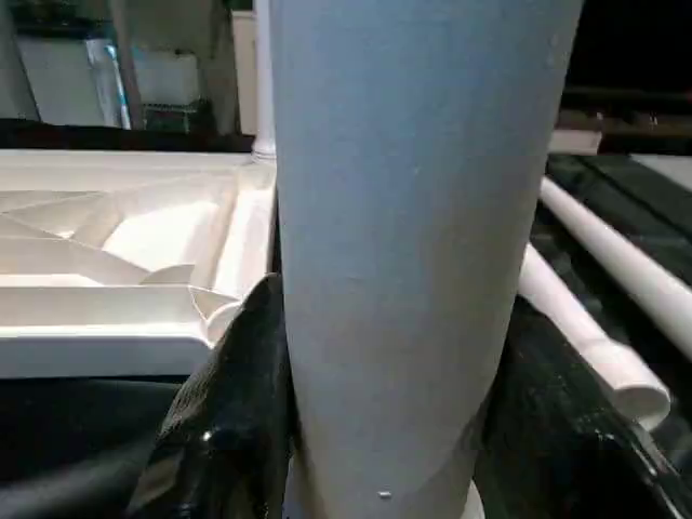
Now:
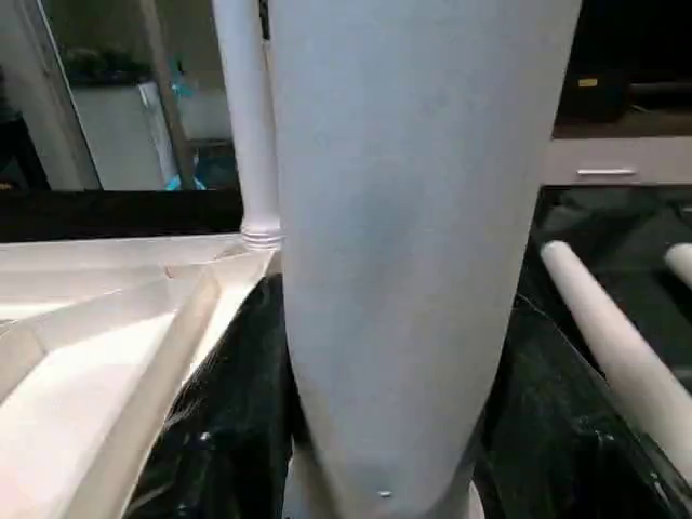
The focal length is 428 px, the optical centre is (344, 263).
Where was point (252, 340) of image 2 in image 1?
on the gripper
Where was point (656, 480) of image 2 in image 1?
on the gripper
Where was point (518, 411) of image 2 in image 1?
on the gripper
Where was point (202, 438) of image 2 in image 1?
on the gripper
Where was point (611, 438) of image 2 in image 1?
on the gripper
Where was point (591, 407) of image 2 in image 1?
on the gripper
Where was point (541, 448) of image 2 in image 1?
on the gripper
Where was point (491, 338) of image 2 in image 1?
on the gripper
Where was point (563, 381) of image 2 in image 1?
on the gripper
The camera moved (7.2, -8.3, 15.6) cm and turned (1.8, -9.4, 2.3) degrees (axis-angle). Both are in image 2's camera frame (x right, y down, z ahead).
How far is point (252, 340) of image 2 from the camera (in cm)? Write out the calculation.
In image 1: it moves with the camera, so can't triangulate
Depth ~ 6.5 cm
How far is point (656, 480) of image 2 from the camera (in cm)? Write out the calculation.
In image 1: it moves with the camera, so can't triangulate
Depth ~ 4.8 cm
